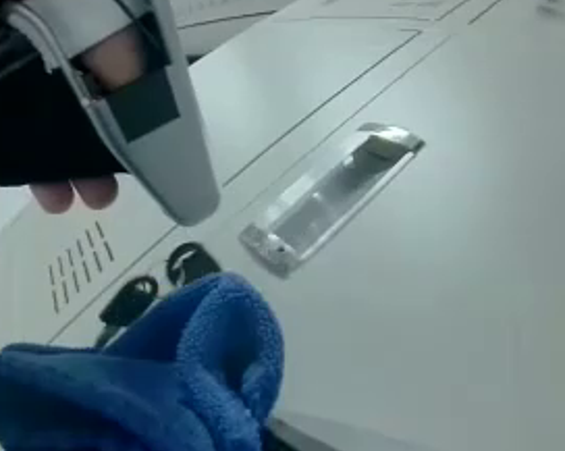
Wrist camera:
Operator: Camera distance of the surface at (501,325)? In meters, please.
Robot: About 0.100 meters.
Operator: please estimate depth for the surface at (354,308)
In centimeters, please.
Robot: Somewhere near 12.3 centimeters.
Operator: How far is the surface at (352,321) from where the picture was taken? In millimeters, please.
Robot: It's about 120 millimeters away.
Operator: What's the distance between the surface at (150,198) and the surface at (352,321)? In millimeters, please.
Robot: approx 181 millimeters
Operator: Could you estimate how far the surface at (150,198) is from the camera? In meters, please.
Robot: Approximately 0.231 meters.
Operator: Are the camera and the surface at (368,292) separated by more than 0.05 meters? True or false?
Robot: True
